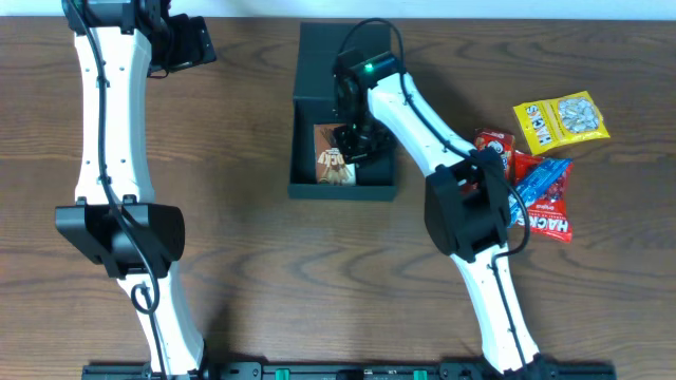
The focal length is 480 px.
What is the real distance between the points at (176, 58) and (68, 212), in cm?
29.3
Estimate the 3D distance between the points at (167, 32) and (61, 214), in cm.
27.1
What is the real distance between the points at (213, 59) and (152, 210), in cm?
30.1
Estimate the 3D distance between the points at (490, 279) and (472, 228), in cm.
8.0
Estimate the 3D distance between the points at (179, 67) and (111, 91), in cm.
21.2
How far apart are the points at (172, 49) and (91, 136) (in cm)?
21.7
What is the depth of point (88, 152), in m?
0.476
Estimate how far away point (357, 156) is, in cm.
83.6
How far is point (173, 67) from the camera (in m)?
0.677
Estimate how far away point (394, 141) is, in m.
0.856
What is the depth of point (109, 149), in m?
0.475
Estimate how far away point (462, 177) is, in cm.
59.9
